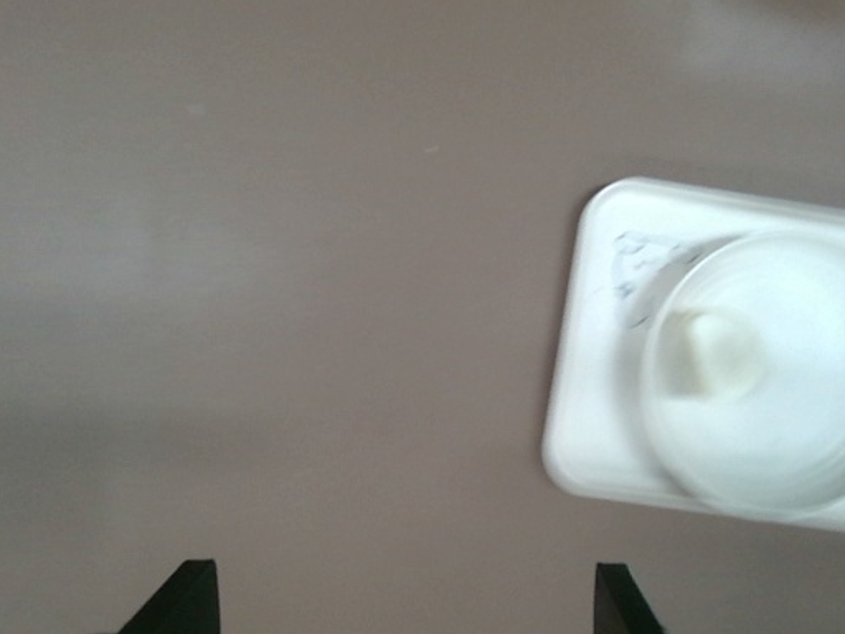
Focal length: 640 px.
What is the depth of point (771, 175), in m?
0.448
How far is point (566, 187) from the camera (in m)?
0.444
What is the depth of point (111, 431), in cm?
44.6
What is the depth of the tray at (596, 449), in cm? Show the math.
Real span ≈ 22.6 cm
Edges: (745, 517), (792, 203)
Span in the image = √((792 - 745)² + (517 - 203)²) = 317 px
Distance from the camera = focal length · real span / span in the image = 640 · 22.6 / 317 = 45.6 cm
